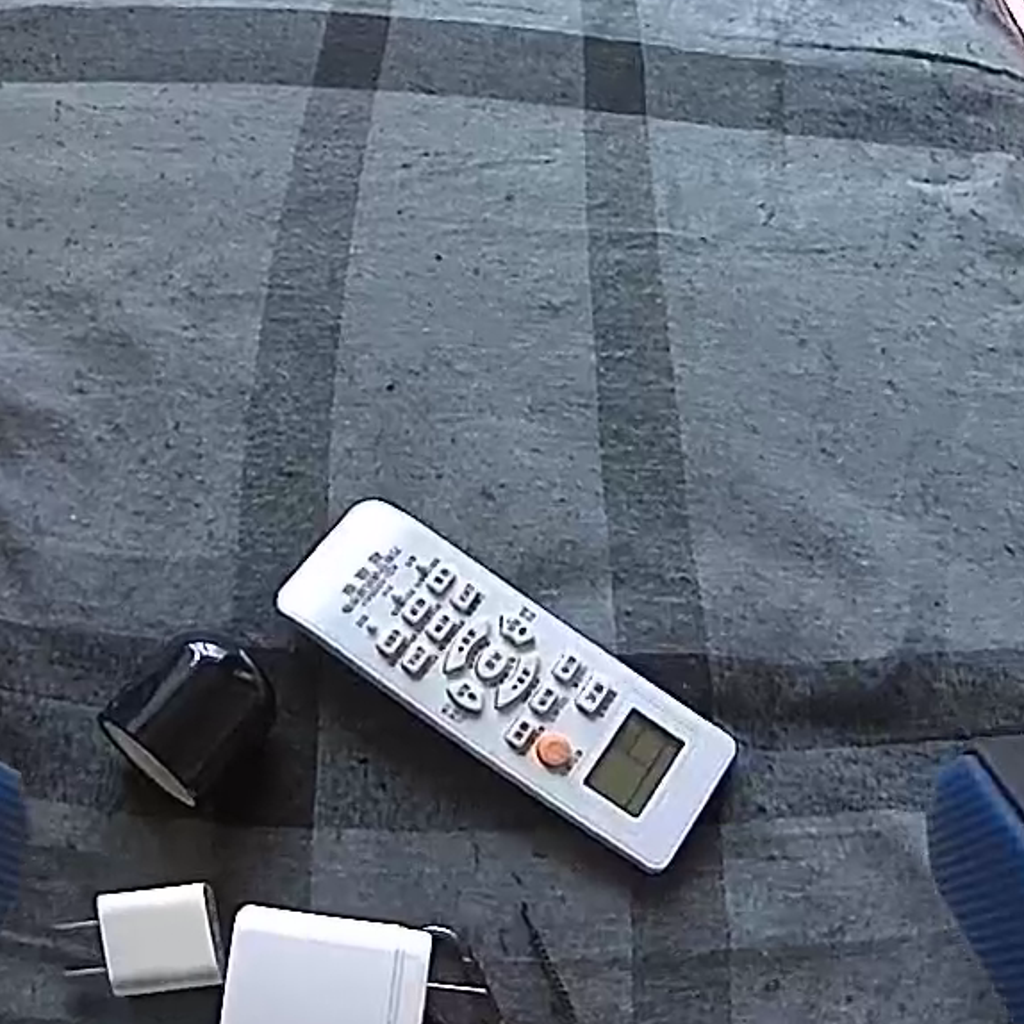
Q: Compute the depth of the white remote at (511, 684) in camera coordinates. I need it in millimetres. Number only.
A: 302
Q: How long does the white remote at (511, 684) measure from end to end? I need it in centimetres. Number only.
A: 13.4
